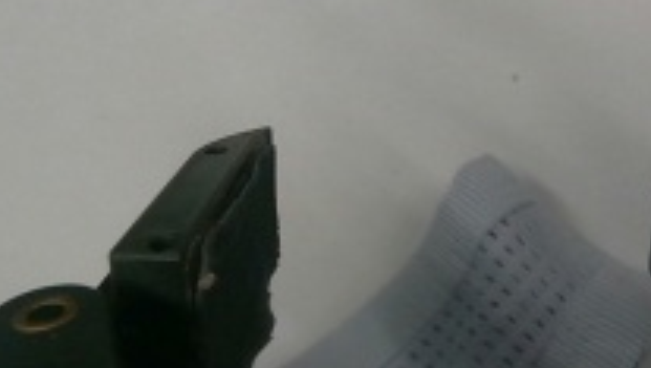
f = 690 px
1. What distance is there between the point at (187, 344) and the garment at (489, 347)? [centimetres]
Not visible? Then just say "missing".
~7.9 cm
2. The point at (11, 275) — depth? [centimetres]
~17.8 cm
